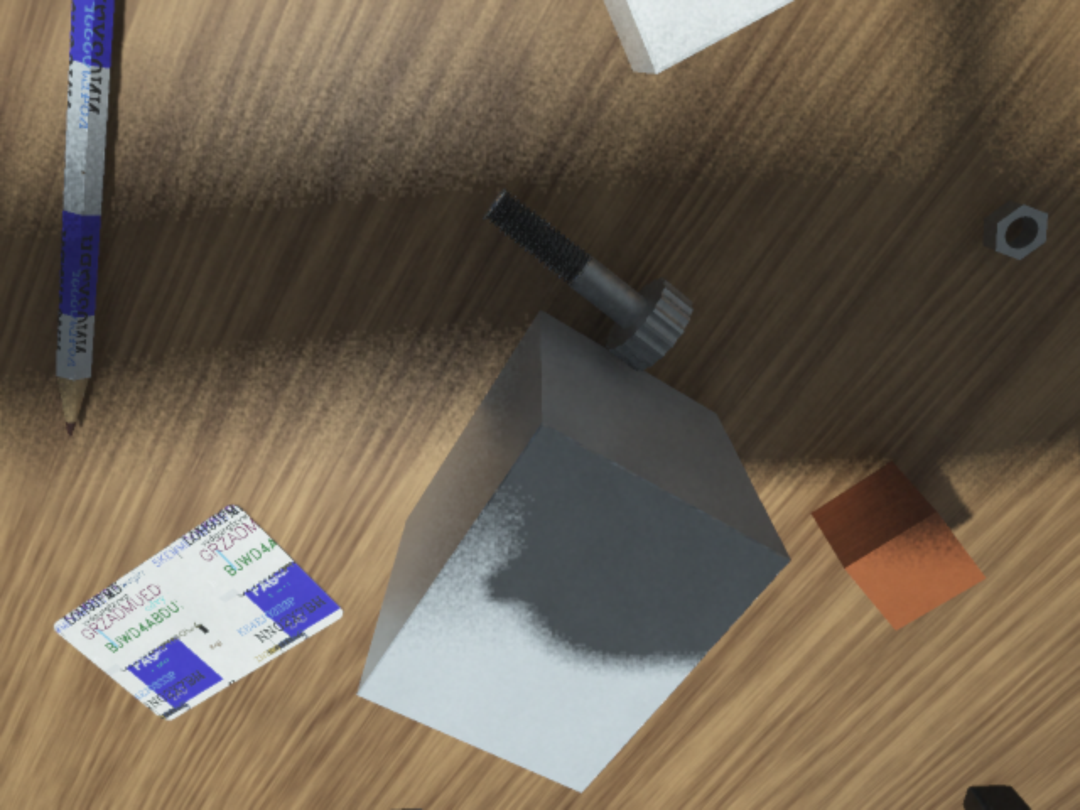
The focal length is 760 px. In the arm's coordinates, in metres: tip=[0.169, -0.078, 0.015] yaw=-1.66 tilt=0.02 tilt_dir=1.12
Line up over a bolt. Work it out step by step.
Bolt: pixel (633, 313)
Spot straight below the gripper: (652, 605)
Offset right in the image ≈ 0.002 m
Offset up in the image ≈ 0.047 m
Image right, in the arm's axes = (cos(yaw), sin(yaw)) = (cos(-1.66), sin(-1.66)) = (-0.089, -0.996)
Image up, in the arm's axes = (-sin(yaw), cos(yaw)) = (0.996, -0.089)
Move = offset right × image right + offset up × image up = 0.002 × (-0.089, -0.996) + 0.047 × (0.996, -0.089) = (0.047, -0.006) m
Goal = tip + move = (0.169, -0.078) + (0.047, -0.006) = (0.216, -0.084) m
Distance to move = √(0.047² + (-0.006)²) = 0.047 m
Lined up to begin with (within 0.02 m)? 0.047 ≥ 0.02, so no
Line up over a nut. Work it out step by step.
Nut: pixel (1025, 238)
Spot straight below the gripper: (652, 605)
Offset right in the image ≈ 0.108 m
Offset up in the image ≈ 0.061 m
Image right, in the arm's axes = (cos(yaw), sin(yaw)) = (cos(-1.66), sin(-1.66)) = (-0.089, -0.996)
Image up, in the arm's axes = (-sin(yaw), cos(yaw)) = (0.996, -0.089)
Move = offset right × image right + offset up × image up = 0.108 × (-0.089, -0.996) + 0.061 × (0.996, -0.089) = (0.051, -0.113) m
Goal = tip + move = (0.169, -0.078) + (0.051, -0.113) = (0.220, -0.191) m
Distance to move = √(0.051² + (-0.113)²) = 0.124 m
Lined up to begin with (within 0.02 m)? 0.124 ≥ 0.02, so no
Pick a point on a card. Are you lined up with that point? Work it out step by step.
Card: pixel (199, 615)
Spot straight below the gripper: (652, 605)
Offset right in the image ≈ -0.141 m
Offset up in the image ≈ -0.059 m
Image right, in the arm's axes = (cos(yaw), sin(yaw)) = (cos(-1.66), sin(-1.66)) = (-0.089, -0.996)
Image up, in the arm's axes = (-sin(yaw), cos(yaw)) = (0.996, -0.089)
Move = offset right × image right + offset up × image up = -0.141 × (-0.089, -0.996) + (-0.059) × (0.996, -0.089) = (-0.046, 0.146) m
Goal = tip + move = (0.169, -0.078) + (-0.046, 0.146) = (0.123, 0.068) m
Distance to move = √((-0.046)² + 0.146²) = 0.153 m
Lined up (within 0.02 m)? 0.153 ≥ 0.02, so no
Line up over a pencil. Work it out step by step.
Pencil: pixel (81, 196)
Spot straight below the gripper: (652, 605)
Offset right in the image ≈ -0.138 m
Offset up in the image ≈ 0.080 m
Image right, in the arm's axes = (cos(yaw), sin(yaw)) = (cos(-1.66), sin(-1.66)) = (-0.089, -0.996)
Image up, in the arm's axes = (-sin(yaw), cos(yaw)) = (0.996, -0.089)
Move = offset right × image right + offset up × image up = -0.138 × (-0.089, -0.996) + 0.080 × (0.996, -0.089) = (0.092, 0.130) m
Goal = tip + move = (0.169, -0.078) + (0.092, 0.130) = (0.261, 0.052) m
Distance to move = √(0.092² + 0.130²) = 0.159 m
Lined up to begin with (within 0.02 m)? 0.159 ≥ 0.02, so no
